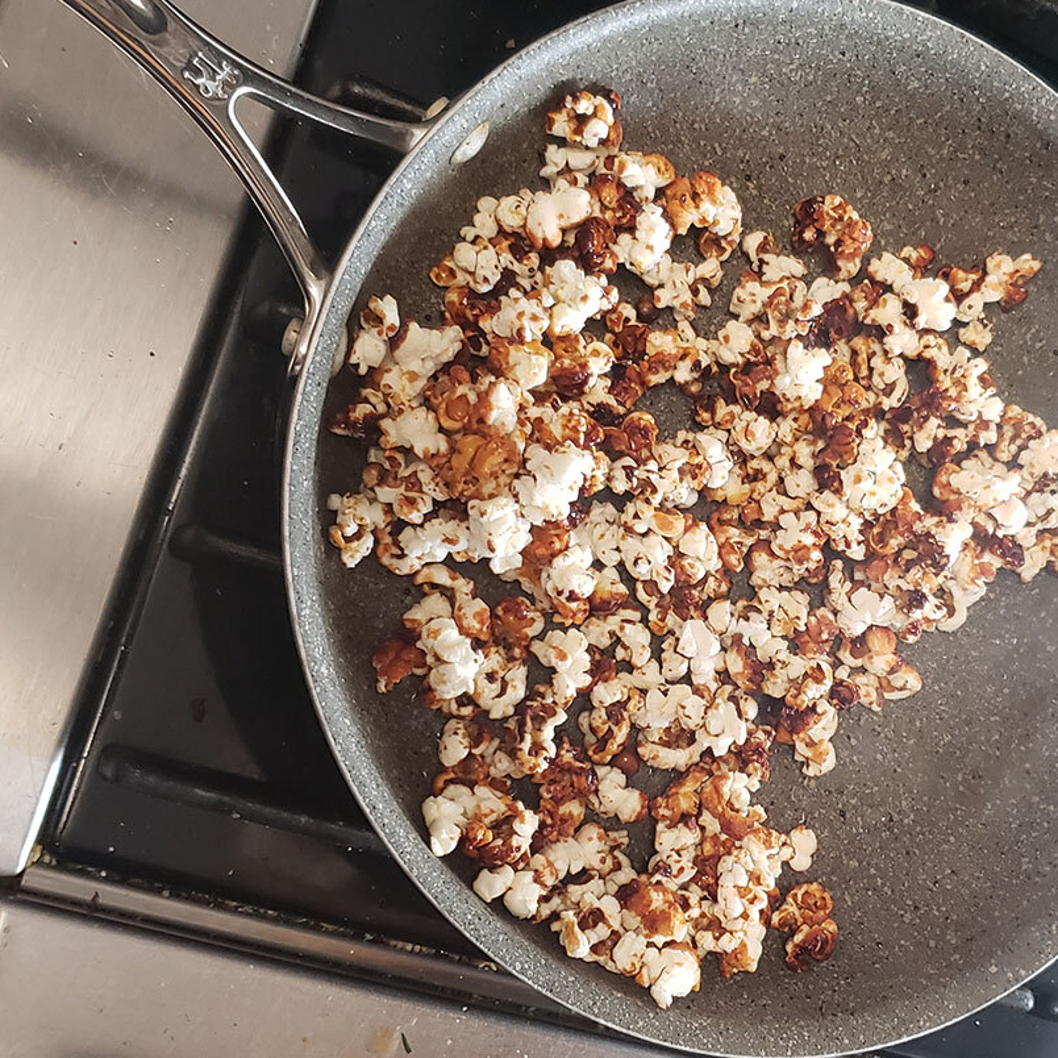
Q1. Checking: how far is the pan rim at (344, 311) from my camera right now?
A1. The pan rim at (344, 311) sits about 377 millimetres away.

